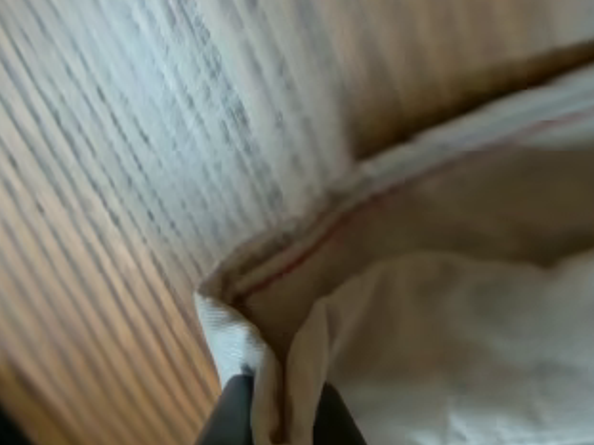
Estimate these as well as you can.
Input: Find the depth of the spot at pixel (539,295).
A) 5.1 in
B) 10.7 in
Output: A
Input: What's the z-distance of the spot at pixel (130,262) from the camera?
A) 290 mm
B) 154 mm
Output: B
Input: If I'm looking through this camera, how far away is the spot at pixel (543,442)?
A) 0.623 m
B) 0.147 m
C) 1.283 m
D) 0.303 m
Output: B
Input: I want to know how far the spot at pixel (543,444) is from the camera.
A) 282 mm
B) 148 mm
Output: B
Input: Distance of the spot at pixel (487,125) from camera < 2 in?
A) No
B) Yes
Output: A
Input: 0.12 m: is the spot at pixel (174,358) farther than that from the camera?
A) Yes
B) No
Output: A
